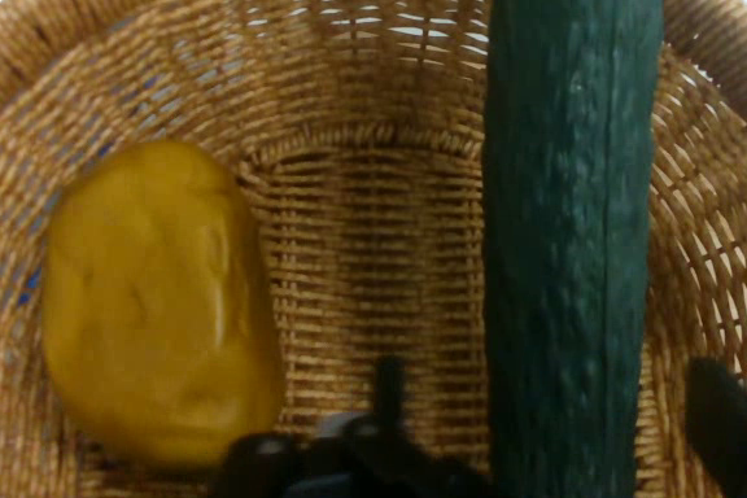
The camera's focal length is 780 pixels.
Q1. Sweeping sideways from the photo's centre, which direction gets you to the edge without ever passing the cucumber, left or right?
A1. left

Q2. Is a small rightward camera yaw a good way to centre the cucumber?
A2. yes

